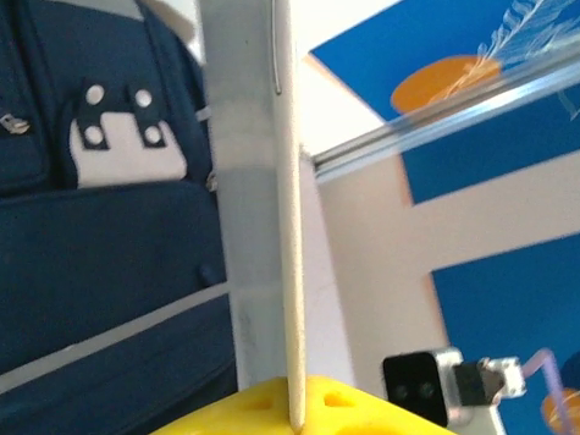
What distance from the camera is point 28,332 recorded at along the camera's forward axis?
268 mm

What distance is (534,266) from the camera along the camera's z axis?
2.208 feet

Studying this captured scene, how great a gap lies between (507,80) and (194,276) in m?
0.57

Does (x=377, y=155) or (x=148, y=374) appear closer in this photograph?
(x=148, y=374)

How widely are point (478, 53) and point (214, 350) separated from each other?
537mm

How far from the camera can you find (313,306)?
2.200 ft

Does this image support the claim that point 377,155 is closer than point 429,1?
No

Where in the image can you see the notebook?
(252, 176)

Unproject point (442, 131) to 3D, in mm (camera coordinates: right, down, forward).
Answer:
(247, -139, 777)

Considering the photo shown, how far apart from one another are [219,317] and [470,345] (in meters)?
0.46

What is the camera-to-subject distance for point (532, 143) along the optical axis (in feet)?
2.31

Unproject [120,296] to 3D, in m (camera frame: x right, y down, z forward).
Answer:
(-0.116, 0.054, 0.327)

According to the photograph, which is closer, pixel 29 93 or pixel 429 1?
pixel 29 93

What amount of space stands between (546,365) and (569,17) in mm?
458

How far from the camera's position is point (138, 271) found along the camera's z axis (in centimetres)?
34.8

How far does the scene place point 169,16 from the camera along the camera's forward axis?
50.8 cm

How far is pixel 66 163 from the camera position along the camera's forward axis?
1.106 ft

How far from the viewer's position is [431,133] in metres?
0.78

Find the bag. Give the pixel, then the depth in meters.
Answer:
[47,238], 0.298 meters
